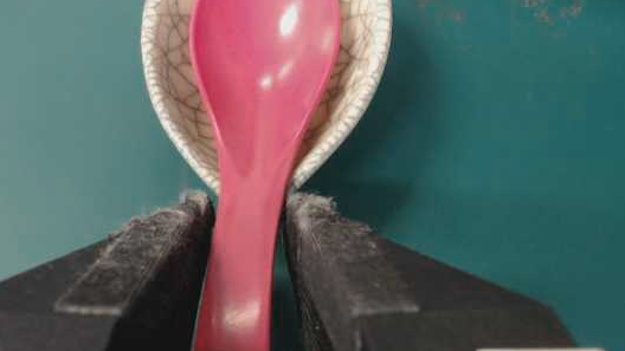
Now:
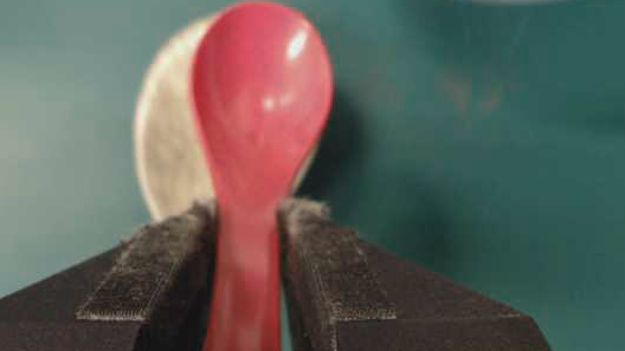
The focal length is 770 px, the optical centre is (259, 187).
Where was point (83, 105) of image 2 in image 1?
[58, 61]
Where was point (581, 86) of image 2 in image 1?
out of view
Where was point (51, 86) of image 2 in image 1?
[14, 44]
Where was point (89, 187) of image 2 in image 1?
[74, 153]
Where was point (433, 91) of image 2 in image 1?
[504, 10]
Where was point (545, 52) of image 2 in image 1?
out of view
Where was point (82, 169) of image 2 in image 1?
[62, 133]
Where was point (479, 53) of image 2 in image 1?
out of view
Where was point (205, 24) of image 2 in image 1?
out of view
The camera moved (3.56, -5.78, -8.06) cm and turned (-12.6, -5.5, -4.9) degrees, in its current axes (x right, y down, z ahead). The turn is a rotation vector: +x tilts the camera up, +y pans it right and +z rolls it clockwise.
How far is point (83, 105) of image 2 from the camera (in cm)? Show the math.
Same point in image 1: (58, 61)
Lens distortion: small
With the camera's turn undone = (58, 61) rotated by (12.6, 5.5, 4.9) degrees = (144, -133)
Parallax in y = -133 - 105 = -238 px
Pixels from centre = -133 - 187 = -320 px
Depth = (focal length * move down - pixels from centre * move ahead) / parallax = (770 * (-5.78) - (-320) * (-8.06)) / (-238) = (-4450.6 - 2579.2) / (-238) = -7029.8 / (-238) = 29.5 cm
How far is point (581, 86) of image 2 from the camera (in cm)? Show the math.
Same point in image 1: out of view, so can't triangulate
Estimated depth: about 28.1 cm
